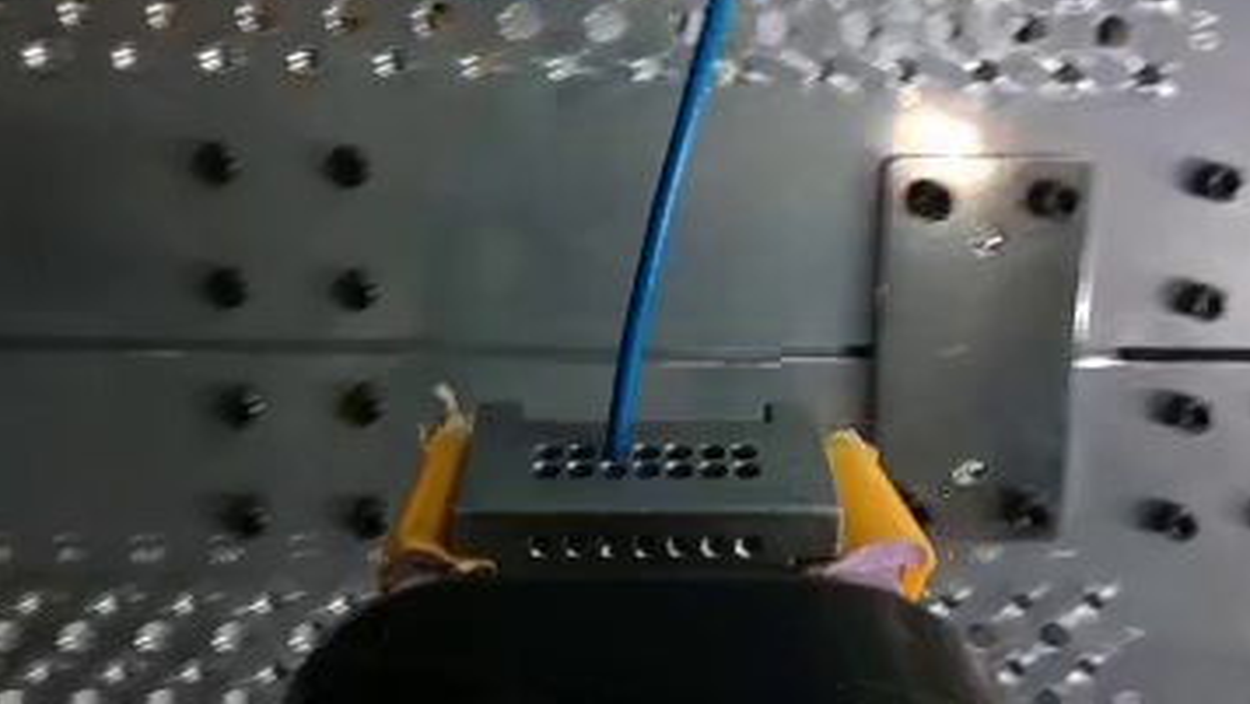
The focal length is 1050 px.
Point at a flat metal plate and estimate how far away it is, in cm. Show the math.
Pixel: (978, 337)
Opposite edges: (962, 541), (987, 156)
Size in the image = sqrt((987 - 962)^2 + (541 - 156)^2) = 386 px
Physical size: about 9.9 cm
Distance from the camera = focal length * physical size / size in the image = 1050 * 9.9 / 386 = 26.9 cm
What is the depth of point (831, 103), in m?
0.253
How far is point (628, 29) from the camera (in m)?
0.247
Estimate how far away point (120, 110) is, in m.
0.247
